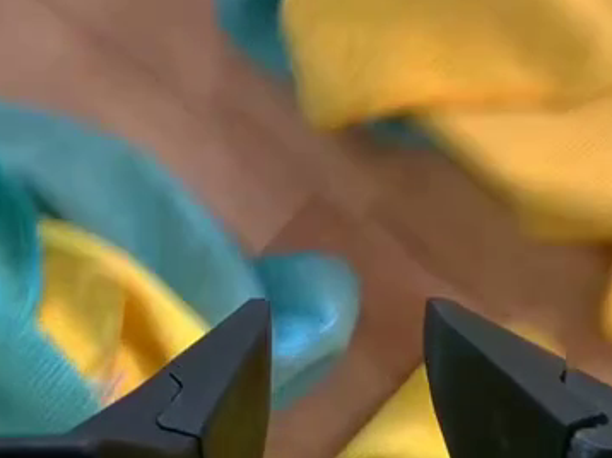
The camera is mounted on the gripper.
> How far away does the teal microfiber towel at (x=96, y=183) sit from the point where this was shot?
1. 227 millimeters
2. 386 millimeters
1. 227 millimeters
> What forward advance puts the fingertips level with the yellow microfiber towel at (x=510, y=28)?
1. 51 millimeters
2. 226 millimeters
3. 107 millimeters
3. 107 millimeters
> The teal microfiber towel at (x=96, y=183), relative to the gripper: left side or right side?
1. left
2. right
1. left
> Please report the up or down distance, in the wrist camera image, between the gripper's pointing line and the yellow microfiber towel at (x=510, y=28).
1. 53 millimeters up
2. 53 millimeters down
1. 53 millimeters up
> How far to the side of the end effector does the yellow microfiber towel at (x=510, y=28) lie?
1. 61 millimeters left
2. 61 millimeters right
2. 61 millimeters right
